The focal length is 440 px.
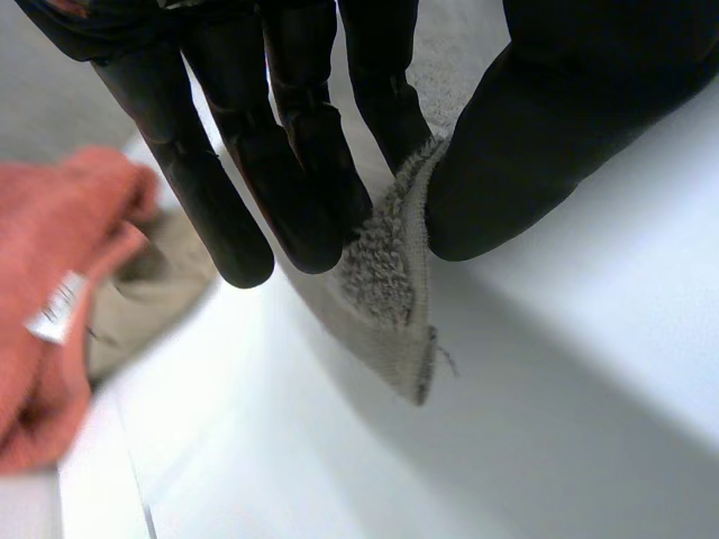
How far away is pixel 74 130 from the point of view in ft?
1.976

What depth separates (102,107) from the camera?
23.90 inches

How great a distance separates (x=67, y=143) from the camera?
60.4 centimetres

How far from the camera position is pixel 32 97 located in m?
0.563
